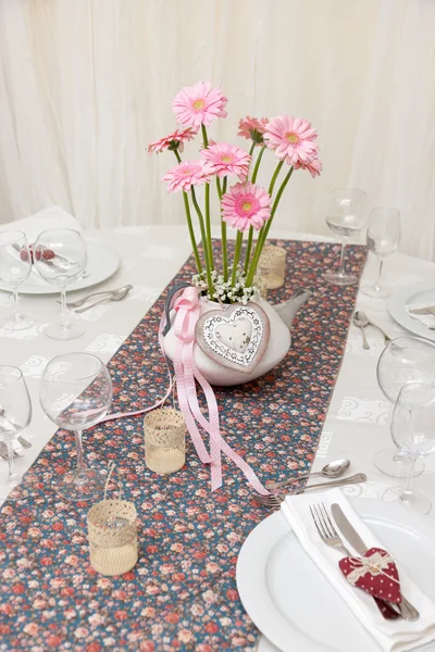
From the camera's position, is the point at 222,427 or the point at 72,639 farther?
the point at 222,427

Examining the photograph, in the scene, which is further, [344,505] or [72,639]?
[344,505]

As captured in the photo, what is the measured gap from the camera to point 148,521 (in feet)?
3.59

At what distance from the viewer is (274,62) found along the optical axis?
285 cm

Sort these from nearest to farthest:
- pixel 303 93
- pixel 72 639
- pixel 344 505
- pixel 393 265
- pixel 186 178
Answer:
pixel 72 639 → pixel 344 505 → pixel 186 178 → pixel 393 265 → pixel 303 93

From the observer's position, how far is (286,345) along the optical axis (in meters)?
1.45

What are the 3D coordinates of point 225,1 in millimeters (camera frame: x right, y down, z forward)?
(28, -1133, 2779)

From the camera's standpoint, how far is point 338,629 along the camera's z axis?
90 centimetres

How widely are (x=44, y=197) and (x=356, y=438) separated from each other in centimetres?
228

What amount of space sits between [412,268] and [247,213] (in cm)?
79

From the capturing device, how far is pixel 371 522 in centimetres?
108

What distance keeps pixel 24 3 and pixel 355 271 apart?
1865 mm

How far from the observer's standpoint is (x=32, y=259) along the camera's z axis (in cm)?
167

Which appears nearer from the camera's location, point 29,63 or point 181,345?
point 181,345

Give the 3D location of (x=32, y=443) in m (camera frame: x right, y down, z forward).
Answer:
(-0.29, 0.19, 1.26)

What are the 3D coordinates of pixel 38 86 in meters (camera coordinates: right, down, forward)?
(-0.71, -0.95, 3.16)

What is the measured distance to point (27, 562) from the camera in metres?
1.01

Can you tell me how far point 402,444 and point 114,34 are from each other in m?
2.30

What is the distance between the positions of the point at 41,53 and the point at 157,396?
87.3 inches

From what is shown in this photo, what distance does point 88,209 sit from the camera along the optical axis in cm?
324

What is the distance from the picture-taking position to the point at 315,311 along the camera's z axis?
1.76 m

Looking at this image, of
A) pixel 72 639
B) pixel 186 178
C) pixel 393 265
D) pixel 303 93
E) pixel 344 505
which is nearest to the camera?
pixel 72 639

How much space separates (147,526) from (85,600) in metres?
0.16
